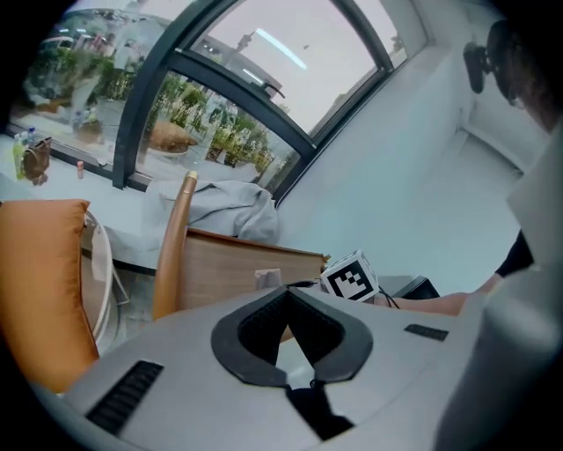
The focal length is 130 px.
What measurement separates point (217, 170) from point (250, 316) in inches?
37.61

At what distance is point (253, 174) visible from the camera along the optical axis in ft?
3.115

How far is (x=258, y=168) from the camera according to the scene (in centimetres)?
100.8

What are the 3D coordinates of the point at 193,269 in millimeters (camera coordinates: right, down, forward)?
(-199, 102, 249)

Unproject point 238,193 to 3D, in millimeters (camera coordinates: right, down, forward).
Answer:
(-242, -160, 684)

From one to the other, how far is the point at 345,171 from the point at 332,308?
0.688 meters

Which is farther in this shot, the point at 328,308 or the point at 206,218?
the point at 206,218

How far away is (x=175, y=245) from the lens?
0.139 m

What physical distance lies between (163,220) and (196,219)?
16.3cm

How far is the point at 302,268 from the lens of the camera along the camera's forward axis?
20.51 inches

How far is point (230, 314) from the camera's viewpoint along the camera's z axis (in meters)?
0.063

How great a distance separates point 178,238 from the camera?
0.149 metres

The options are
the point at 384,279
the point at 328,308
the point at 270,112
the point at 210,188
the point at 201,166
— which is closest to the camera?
the point at 328,308

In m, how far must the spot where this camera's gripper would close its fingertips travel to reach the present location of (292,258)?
0.423

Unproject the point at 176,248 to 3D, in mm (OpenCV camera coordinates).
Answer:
(-135, 32, 139)

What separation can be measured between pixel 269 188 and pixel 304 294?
37.03 inches

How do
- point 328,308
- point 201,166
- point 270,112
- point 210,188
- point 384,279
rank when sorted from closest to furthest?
point 328,308 < point 270,112 < point 210,188 < point 201,166 < point 384,279

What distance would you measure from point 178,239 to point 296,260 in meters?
0.450

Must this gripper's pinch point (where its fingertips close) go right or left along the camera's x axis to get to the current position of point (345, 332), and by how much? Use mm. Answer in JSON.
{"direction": "right", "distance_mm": 21}

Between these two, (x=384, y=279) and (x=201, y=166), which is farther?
(x=384, y=279)

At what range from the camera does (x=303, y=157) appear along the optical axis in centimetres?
77.4

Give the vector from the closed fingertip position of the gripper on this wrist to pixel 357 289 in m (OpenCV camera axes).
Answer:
(0.095, 0.039, 0.050)

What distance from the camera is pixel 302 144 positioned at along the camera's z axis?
67.4 centimetres

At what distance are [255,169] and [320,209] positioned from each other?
1.995 feet

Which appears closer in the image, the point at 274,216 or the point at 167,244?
the point at 167,244

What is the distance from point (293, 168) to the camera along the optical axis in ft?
2.700

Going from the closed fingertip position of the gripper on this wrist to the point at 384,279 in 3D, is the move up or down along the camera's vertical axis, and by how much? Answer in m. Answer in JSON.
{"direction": "down", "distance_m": 0.496}
